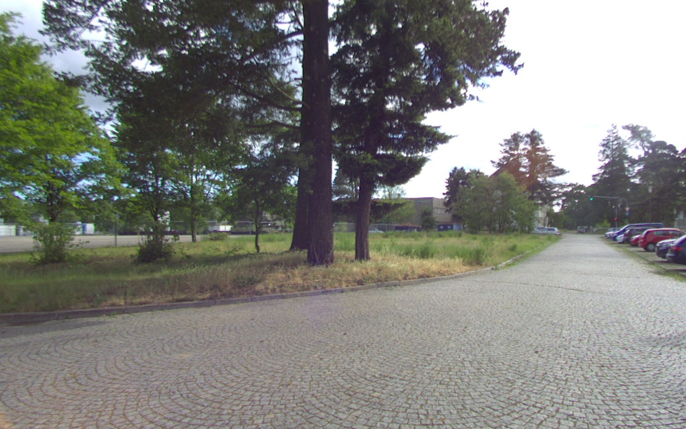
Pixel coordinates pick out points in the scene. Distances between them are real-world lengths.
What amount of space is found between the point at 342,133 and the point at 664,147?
67.0m

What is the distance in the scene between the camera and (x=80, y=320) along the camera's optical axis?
28.7ft

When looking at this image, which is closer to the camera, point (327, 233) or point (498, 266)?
point (327, 233)

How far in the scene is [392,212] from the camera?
52.7 feet

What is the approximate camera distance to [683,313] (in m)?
7.70

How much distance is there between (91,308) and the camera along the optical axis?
9.32 m

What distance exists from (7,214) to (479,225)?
203 feet

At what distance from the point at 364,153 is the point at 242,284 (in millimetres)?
5007

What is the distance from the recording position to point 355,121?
14695mm

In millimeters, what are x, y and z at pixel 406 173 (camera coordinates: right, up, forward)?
(1904, 1191, 13487)

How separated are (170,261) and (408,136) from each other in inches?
404

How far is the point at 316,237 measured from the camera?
43.7ft

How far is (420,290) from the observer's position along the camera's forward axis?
1168 cm

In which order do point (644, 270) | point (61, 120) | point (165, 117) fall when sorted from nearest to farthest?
1. point (165, 117)
2. point (644, 270)
3. point (61, 120)

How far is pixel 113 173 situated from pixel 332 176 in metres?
17.6

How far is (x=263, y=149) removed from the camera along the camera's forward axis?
19668mm

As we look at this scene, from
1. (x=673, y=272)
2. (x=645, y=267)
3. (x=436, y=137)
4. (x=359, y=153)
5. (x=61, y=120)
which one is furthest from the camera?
(x=61, y=120)

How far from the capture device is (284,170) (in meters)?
11.5

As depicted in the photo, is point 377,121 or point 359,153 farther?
point 377,121

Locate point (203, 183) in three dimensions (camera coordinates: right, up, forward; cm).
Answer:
(-1026, 220, 3442)

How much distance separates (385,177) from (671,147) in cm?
6796

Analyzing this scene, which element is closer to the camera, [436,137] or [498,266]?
[436,137]

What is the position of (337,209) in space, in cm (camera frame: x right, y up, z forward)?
(-19, 15, 1548)
